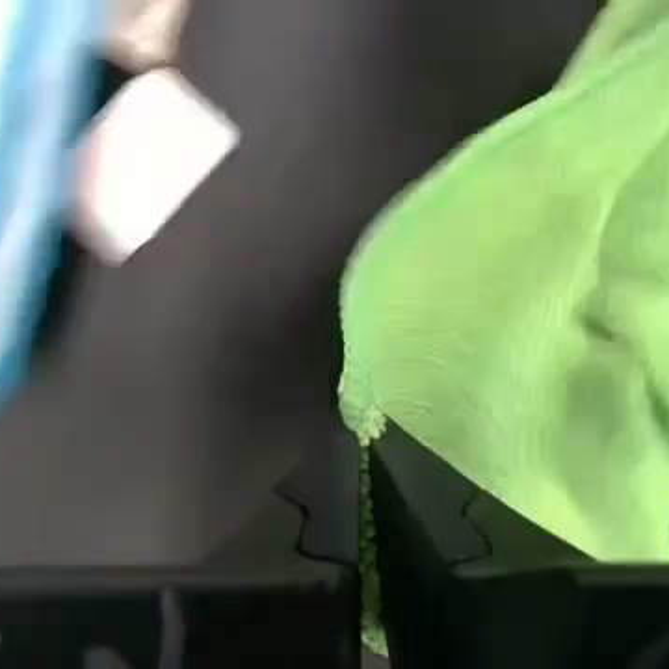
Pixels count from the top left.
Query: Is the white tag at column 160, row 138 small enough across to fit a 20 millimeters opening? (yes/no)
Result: no
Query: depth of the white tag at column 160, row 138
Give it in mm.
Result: 186 millimeters
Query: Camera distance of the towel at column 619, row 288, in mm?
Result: 167 millimeters
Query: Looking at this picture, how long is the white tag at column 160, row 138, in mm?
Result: 57 millimeters
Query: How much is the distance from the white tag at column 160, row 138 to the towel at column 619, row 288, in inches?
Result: 5.6 inches
